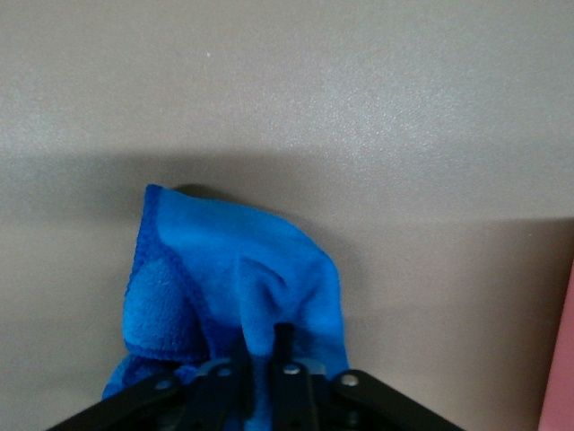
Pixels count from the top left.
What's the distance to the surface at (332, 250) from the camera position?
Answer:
6.3 in from the camera.
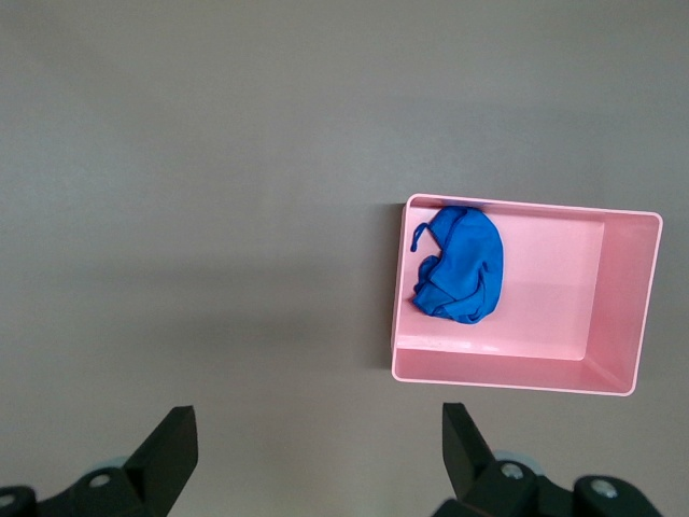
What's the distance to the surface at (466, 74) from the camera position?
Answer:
23.3 in from the camera.
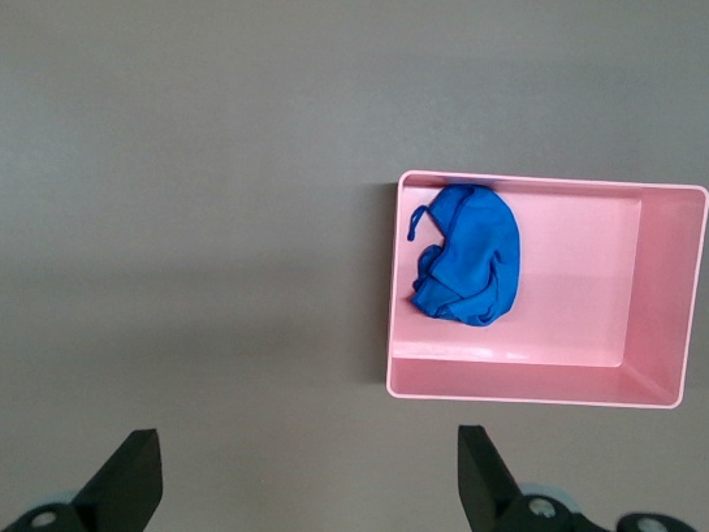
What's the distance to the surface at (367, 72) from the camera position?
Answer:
23.3 in from the camera.
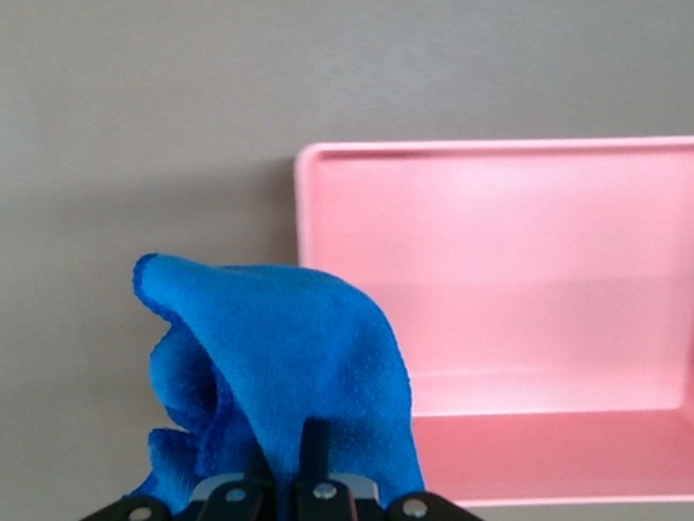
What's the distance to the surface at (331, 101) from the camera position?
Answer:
15.5 in from the camera.
